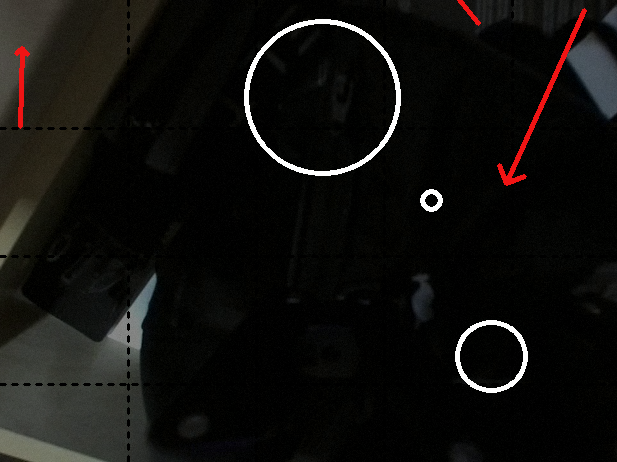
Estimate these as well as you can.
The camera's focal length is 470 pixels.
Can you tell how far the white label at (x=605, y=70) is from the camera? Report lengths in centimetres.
19.4 centimeters
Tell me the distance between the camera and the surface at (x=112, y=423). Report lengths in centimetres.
23.6 centimeters
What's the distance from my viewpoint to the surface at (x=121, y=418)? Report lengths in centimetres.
24.1 centimeters
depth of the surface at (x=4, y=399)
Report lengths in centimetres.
21.6 centimeters
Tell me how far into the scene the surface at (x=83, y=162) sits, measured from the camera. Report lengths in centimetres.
20.6 centimeters
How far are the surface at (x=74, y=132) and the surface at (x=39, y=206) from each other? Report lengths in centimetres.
3.3 centimeters
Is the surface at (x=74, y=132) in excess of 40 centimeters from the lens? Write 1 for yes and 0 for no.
0
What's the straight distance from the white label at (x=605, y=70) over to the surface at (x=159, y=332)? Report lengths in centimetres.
25.3 centimeters
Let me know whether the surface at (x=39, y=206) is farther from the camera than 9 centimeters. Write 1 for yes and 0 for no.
1
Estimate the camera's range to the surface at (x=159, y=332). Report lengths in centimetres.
26.3 centimeters
